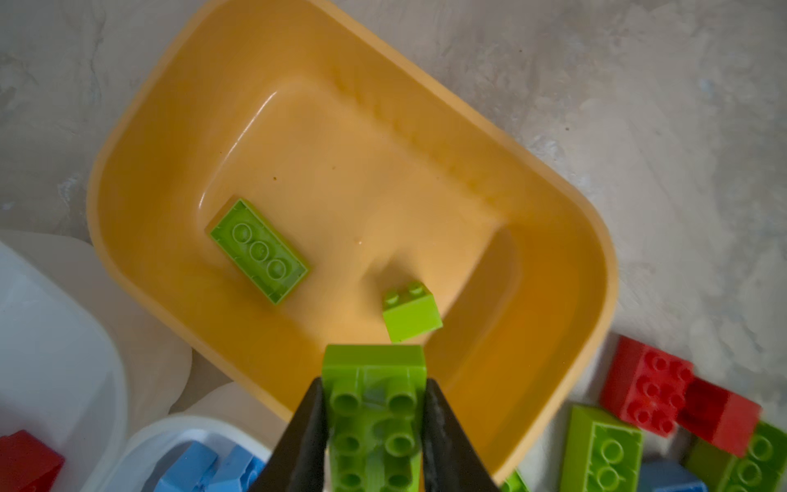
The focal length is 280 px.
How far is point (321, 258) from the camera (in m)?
0.19
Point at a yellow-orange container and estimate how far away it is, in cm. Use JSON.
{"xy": [140, 140], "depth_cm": 14.2}
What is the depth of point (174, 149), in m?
0.16
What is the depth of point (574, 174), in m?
0.20
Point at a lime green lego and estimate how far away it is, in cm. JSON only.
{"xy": [374, 421], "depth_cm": 8.1}
